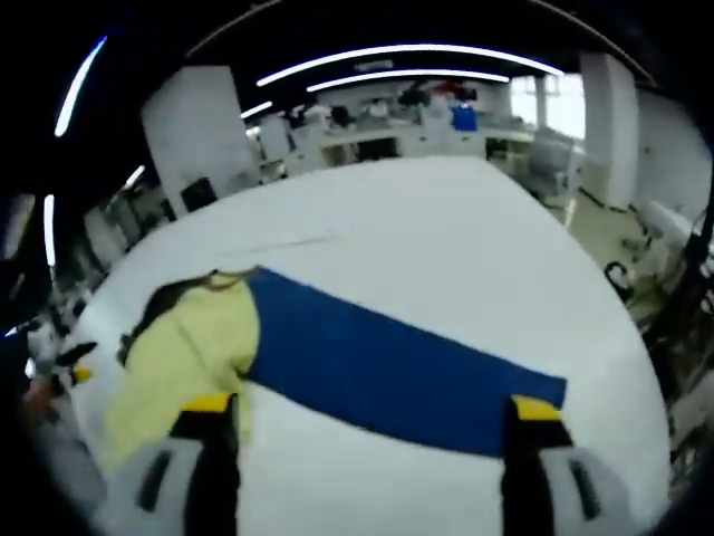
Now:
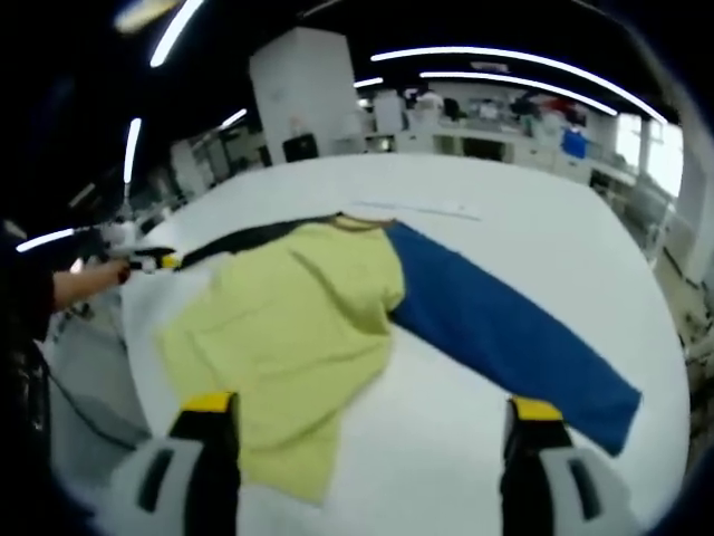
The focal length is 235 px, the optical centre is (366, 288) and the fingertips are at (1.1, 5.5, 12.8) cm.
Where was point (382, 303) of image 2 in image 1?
[233, 366]
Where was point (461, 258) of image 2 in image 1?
[313, 291]
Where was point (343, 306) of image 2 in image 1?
[210, 374]
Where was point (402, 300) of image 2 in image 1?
[256, 357]
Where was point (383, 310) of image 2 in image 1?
[235, 374]
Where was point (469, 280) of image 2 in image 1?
[321, 314]
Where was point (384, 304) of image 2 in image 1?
[235, 367]
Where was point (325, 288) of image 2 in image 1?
[198, 358]
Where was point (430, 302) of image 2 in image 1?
[283, 349]
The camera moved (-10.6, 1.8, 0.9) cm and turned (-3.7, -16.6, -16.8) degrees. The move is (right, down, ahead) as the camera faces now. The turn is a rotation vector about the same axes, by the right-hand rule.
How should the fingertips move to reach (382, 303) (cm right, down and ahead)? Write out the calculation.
Same point in image 1: (233, 366)
Lens distortion: too large to triangulate
Depth by eye ≈ 23.2 cm
Right of the camera = (x - centre x) · depth / focal length = (382 - 366) · 23.2 / 235 = 1.6 cm
Down from the camera = (y - centre y) · depth / focal length = (303 - 288) · 23.2 / 235 = 1.5 cm
Offset = (right, down, depth) - fingertips = (1.6, 1.5, 23.2) - (1.1, 5.5, 12.8) = (0.5, -4.0, 10.4) cm
Between the fingers? no
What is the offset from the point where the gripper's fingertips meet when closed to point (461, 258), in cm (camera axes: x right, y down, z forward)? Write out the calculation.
Same point in image 1: (313, 291)
Lens distortion: too large to triangulate
Depth by eye ≈ 30.4 cm
Right of the camera ≈ 13.1 cm
Down from the camera ≈ -4.2 cm
Offset = (right, down, depth) - fingertips = (13.1, -4.2, 30.4) - (1.1, 5.5, 12.8) = (12.0, -9.7, 17.6) cm
Between the fingers? no
